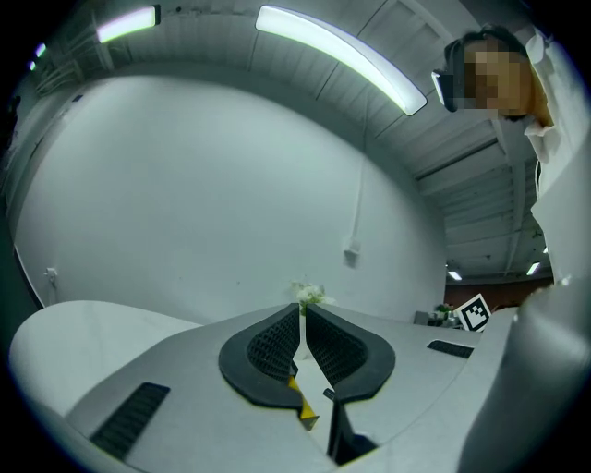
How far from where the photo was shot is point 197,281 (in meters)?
0.498

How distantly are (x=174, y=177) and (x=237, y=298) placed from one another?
0.650m

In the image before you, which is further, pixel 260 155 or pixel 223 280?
pixel 260 155

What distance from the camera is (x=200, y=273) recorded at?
50.9 cm

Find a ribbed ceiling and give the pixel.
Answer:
(462, 175)

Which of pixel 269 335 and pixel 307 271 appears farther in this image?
pixel 307 271

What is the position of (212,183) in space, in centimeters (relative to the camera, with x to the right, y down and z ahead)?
(-40.6, -25.5, 58.2)

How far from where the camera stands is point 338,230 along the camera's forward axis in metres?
0.787

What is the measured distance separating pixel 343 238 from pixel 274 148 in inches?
26.30

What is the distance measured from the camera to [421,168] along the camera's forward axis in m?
1.239

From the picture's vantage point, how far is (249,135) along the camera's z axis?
68.6 cm

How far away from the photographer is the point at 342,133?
0.973m

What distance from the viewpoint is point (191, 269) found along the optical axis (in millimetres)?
497

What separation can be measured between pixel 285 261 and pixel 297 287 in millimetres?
139

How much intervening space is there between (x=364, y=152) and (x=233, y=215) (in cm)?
114.9

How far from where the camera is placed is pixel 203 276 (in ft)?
1.677

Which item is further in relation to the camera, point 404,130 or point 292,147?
point 404,130

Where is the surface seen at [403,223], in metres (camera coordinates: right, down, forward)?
(0.930, -0.122, 1.067)
